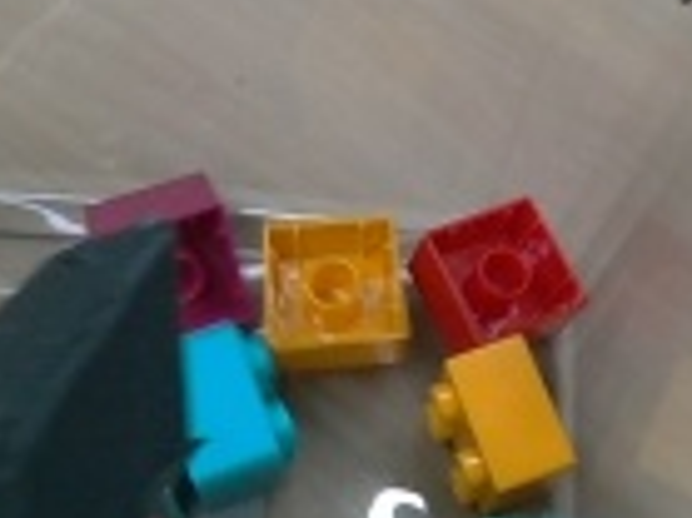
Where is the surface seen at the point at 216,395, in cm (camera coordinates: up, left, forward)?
(-2.9, 2.7, 23.7)

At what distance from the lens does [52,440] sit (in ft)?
0.232

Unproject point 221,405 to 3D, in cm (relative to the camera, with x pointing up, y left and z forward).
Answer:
(-3.1, 2.6, 23.5)

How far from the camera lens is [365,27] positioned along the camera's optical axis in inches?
9.02

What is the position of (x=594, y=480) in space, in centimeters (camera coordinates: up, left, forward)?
(-5.0, -5.7, 24.3)

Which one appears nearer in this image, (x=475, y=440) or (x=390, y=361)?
(x=475, y=440)

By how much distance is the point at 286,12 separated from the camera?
228mm

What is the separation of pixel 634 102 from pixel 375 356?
87 mm

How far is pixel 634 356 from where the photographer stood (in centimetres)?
22.5

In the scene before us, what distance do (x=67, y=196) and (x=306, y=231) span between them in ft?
0.235

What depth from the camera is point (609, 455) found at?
23.5 cm

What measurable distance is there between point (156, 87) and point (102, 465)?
0.189m

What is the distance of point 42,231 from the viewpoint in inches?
11.44

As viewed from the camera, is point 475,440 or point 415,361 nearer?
point 475,440

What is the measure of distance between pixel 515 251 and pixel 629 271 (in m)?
0.036

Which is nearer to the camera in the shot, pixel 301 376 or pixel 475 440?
pixel 475 440

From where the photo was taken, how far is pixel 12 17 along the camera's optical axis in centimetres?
23.9

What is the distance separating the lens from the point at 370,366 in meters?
0.273

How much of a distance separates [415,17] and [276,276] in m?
0.074

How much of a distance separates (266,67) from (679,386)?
0.115 metres

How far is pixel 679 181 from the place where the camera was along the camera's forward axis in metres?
0.209
